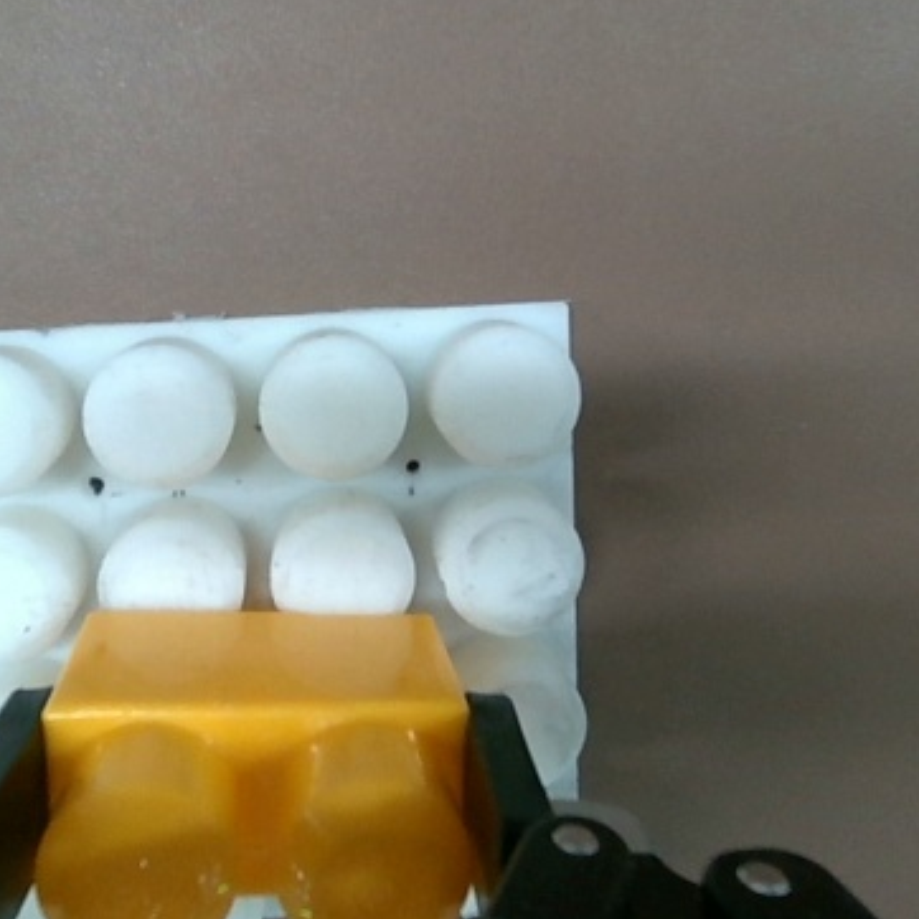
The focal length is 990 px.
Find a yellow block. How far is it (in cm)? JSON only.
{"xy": [232, 750], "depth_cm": 14.3}
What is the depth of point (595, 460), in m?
0.201
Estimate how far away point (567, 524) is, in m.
0.181
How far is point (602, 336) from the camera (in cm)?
19.8
